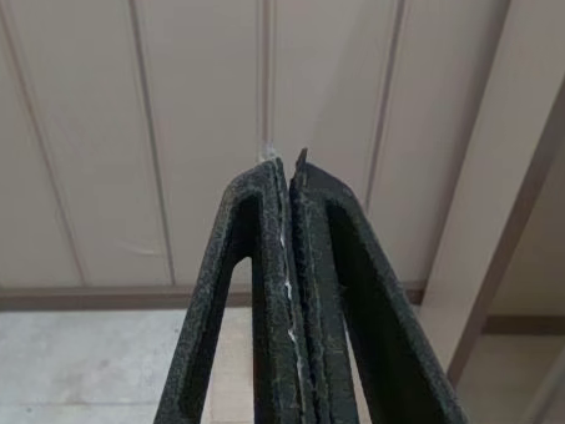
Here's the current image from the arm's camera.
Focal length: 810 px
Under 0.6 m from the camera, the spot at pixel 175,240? no
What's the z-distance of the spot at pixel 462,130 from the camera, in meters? 0.84 m
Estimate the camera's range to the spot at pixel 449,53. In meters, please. 0.76 m
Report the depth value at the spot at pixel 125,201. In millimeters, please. 899 mm
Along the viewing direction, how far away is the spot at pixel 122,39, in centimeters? 72 cm
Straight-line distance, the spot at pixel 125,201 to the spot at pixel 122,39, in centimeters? 23 cm
